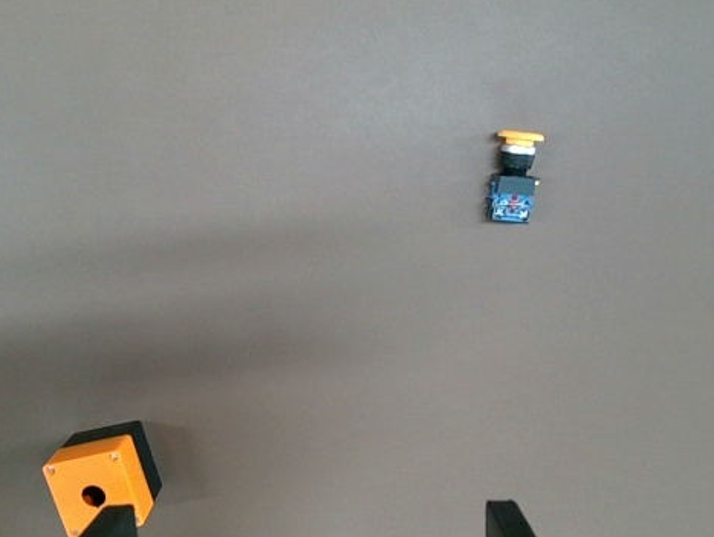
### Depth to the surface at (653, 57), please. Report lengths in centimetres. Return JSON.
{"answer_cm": 52.3}

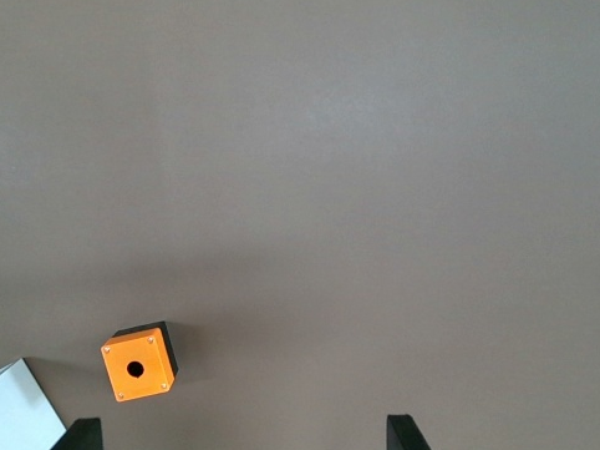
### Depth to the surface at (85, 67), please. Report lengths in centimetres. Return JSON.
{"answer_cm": 61.5}

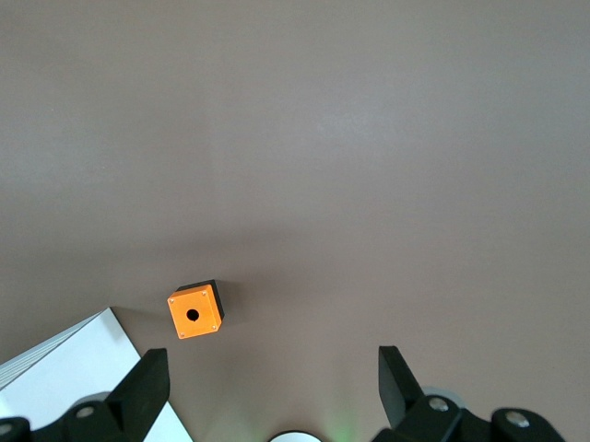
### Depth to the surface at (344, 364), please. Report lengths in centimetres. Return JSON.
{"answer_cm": 70.2}

